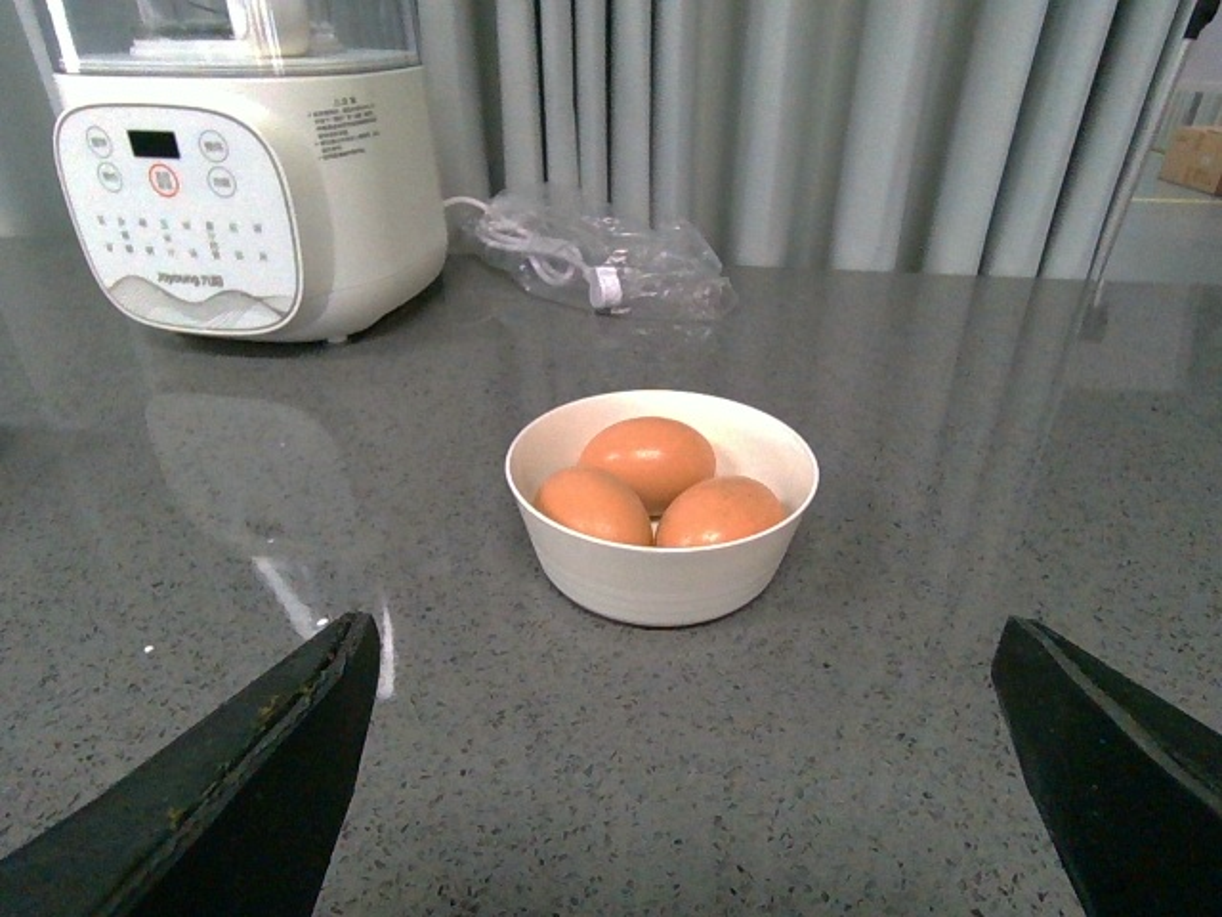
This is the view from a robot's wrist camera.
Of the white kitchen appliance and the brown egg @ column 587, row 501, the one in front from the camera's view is the brown egg.
